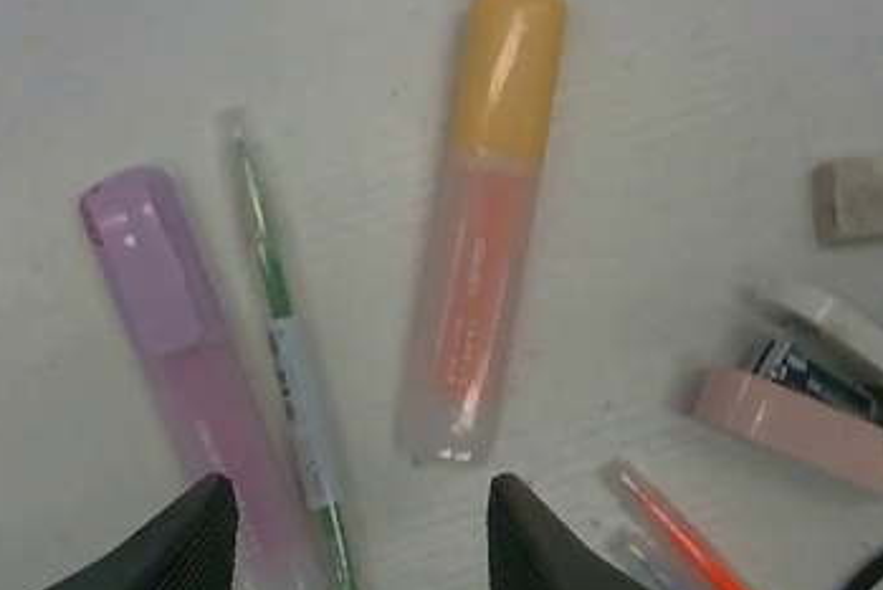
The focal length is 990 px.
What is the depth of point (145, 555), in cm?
11.3
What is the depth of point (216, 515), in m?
0.141
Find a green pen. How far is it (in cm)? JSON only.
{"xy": [289, 343], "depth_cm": 24.6}
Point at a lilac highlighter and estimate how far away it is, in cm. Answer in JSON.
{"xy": [137, 226], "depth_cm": 23.3}
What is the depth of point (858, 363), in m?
0.239
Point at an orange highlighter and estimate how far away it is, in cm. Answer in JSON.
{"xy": [514, 24], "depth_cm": 23.5}
